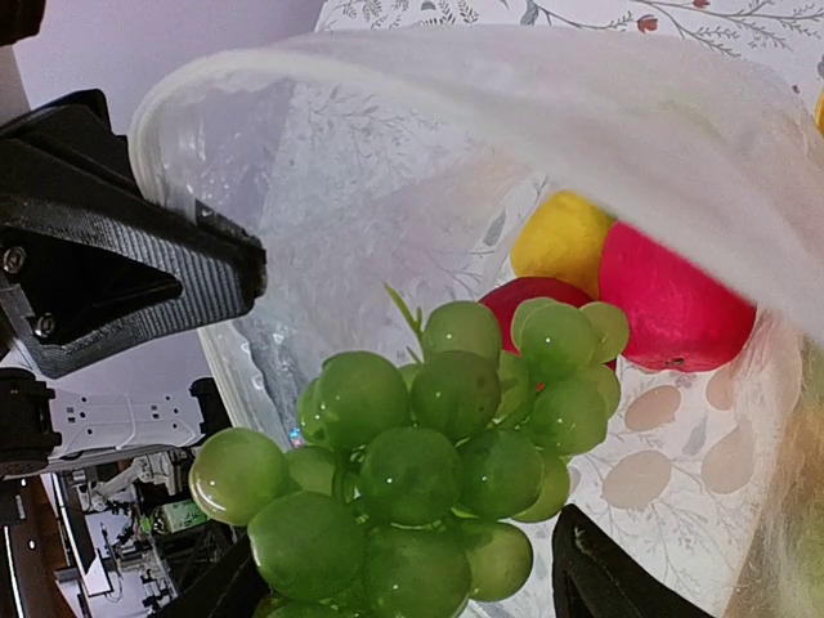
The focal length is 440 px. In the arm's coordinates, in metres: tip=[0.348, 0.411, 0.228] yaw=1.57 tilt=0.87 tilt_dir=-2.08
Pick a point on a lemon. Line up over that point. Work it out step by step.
Lemon: pixel (560, 238)
Where the gripper would land: (420, 531)
Gap right in the picture: about -0.041 m, after correcting for the viewing angle (in raw pixels, the point is right of the landing spot)
Gap up in the picture: about 0.079 m
Picture right, in the arm's axes = (cos(yaw), sin(yaw)) = (cos(1.57), sin(1.57)) = (0.001, 1.000)
Picture up, in the arm's axes = (-sin(yaw), cos(yaw)) = (-1.000, 0.001)
Move = gap right * picture right + gap up * picture up = -0.041 * (0.001, 1.000) + 0.079 * (-1.000, 0.001) = (-0.079, -0.041) m
Goal = tip + move = (0.348, 0.411) + (-0.079, -0.041) = (0.269, 0.370) m
Length of the move = sqrt((-0.079)^2 + (-0.041)^2) = 0.089 m
Already lined up (within 0.02 m)? 0.089 >= 0.02, so no
